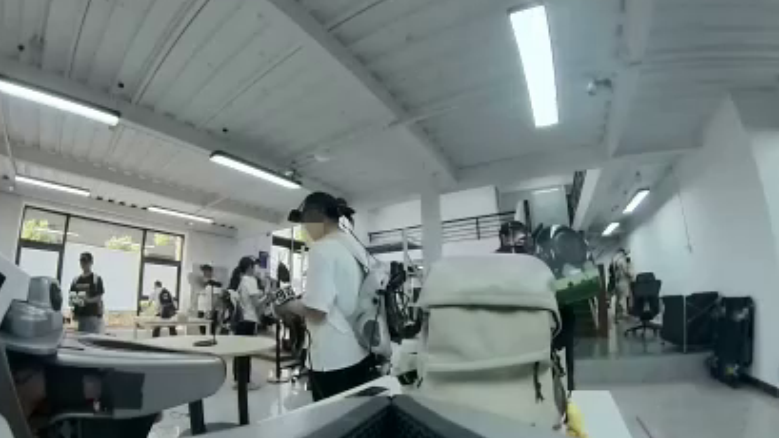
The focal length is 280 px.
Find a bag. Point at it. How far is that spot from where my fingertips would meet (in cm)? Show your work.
Where the fingertips would meet: at (377, 390), depth: about 10.7 cm
Bag: at (488, 309), depth: about 53.6 cm
Ahead = object depth - fingertip depth = 53.6 - 10.7 = 42.9 cm
Right of the fingertips: about 18.9 cm
Down from the fingertips: about 5.1 cm
Distance = sqrt(ahead^2 + right^2 + down^2) = sqrt(42.9^2 + 18.9^2 + 5.1^2) = 47.2 cm
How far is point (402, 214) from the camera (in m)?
4.607
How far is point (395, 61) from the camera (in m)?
1.984
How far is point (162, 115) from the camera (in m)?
2.247
